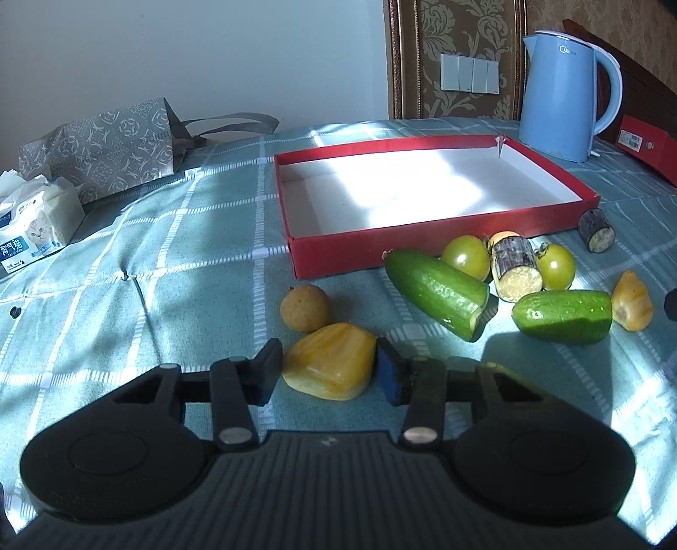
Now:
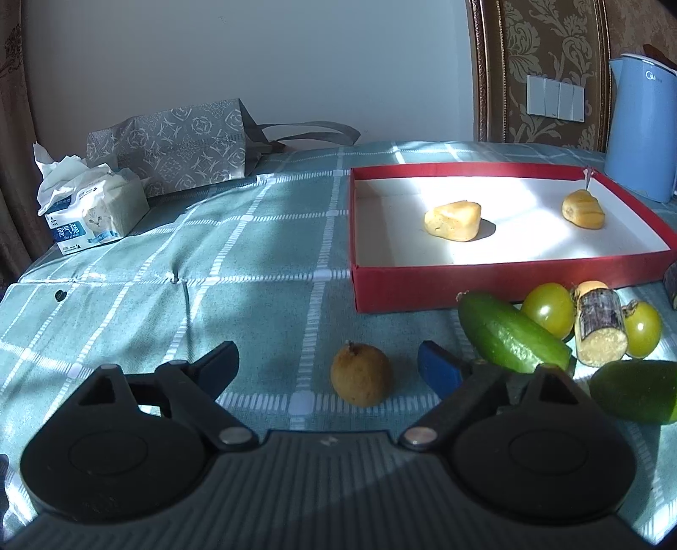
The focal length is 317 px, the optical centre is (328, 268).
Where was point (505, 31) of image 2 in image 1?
[420, 14]
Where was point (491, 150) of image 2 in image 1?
[406, 127]
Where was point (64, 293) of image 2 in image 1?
[18, 309]
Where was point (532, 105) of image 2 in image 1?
[446, 81]
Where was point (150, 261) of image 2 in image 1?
[97, 264]
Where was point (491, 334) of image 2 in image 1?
[415, 280]
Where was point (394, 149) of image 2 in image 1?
[313, 133]
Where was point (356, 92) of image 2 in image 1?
[273, 81]
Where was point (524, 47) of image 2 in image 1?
[439, 28]
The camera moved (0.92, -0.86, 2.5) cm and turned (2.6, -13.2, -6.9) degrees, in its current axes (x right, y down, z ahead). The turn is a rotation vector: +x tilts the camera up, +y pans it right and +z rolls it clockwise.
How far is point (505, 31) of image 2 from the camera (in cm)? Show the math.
Match in image 1: (420, 14)
Lens distortion: too large to triangulate
Depth by eye ≈ 42.6 cm
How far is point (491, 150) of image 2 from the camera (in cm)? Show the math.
Match in image 1: (406, 127)
Lens distortion: too large to triangulate
Depth by eye ≈ 46.3 cm
